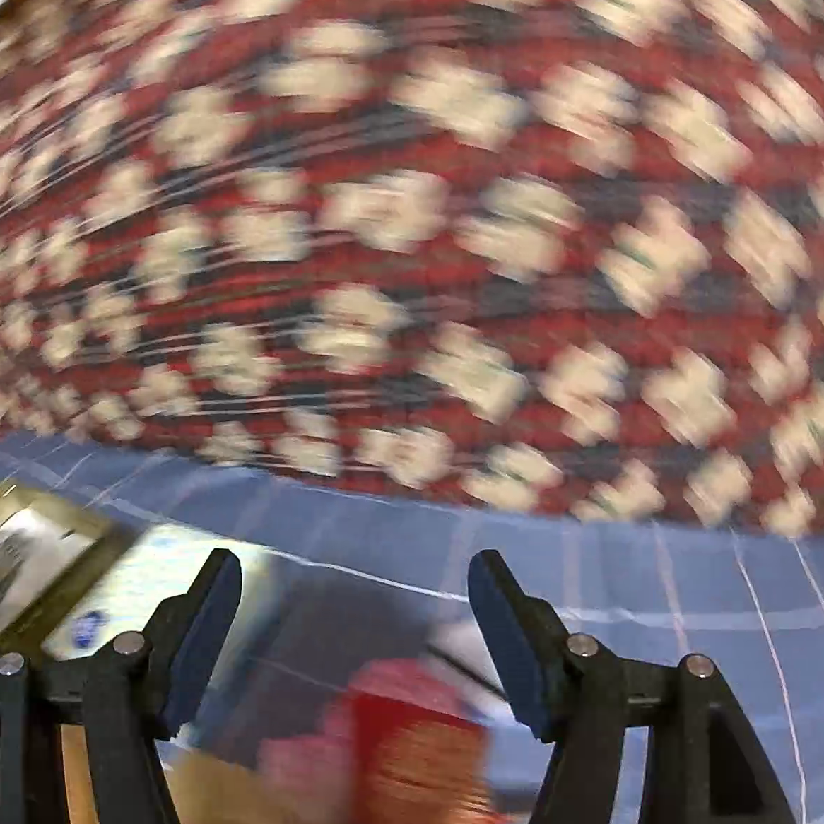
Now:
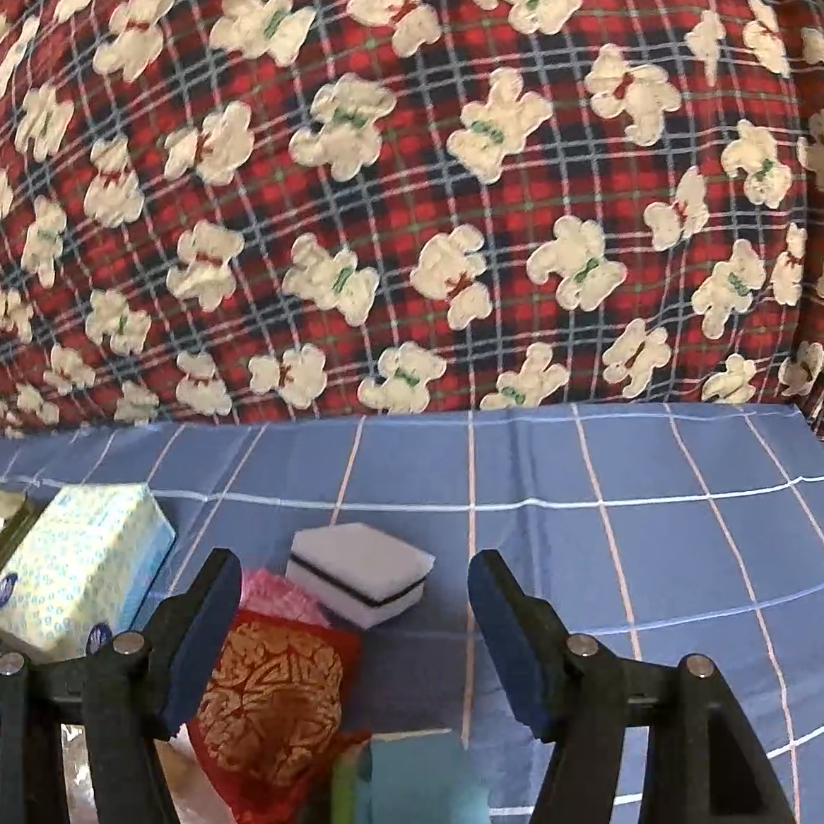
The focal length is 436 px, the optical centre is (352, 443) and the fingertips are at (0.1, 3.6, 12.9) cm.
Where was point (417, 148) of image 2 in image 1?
[578, 263]
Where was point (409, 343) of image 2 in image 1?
[523, 443]
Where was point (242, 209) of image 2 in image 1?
[398, 281]
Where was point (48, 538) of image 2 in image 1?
[145, 583]
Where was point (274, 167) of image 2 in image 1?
[440, 247]
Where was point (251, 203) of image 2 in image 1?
[409, 278]
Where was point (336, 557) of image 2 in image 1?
[467, 651]
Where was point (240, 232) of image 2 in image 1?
[393, 305]
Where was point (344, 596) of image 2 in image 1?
[477, 687]
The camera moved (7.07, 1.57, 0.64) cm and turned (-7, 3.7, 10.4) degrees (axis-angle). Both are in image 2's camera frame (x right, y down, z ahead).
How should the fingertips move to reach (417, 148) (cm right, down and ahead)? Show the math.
Match in image 1: (578, 263)
Lens distortion: too large to triangulate
Depth ≈ 23.9 cm
Right of the camera ≈ 4.3 cm
Down from the camera ≈ -19.6 cm
From the fingertips = (right, down, depth) − fingertips = (4.3, -19.6, 23.9) − (0.1, 3.6, 12.9) = (4.2, -23.2, 11.0) cm
Would the fingertips close on that exact spot? no
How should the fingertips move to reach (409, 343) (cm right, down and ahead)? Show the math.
Match in image 1: (523, 443)
Lens distortion: too large to triangulate
Depth ≈ 33.5 cm
Right of the camera ≈ 4.5 cm
Down from the camera ≈ -7.9 cm
From the fingertips = (right, down, depth) − fingertips = (4.5, -7.9, 33.5) − (0.1, 3.6, 12.9) = (4.4, -11.5, 20.6) cm
Would the fingertips close on that exact spot? no
